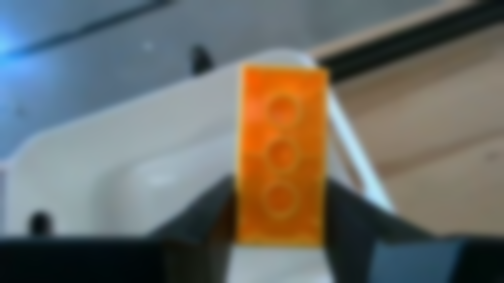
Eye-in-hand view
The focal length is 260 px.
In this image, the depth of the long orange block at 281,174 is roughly 8.8 centimetres.
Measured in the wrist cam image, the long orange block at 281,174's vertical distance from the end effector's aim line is 1.5 centimetres up.
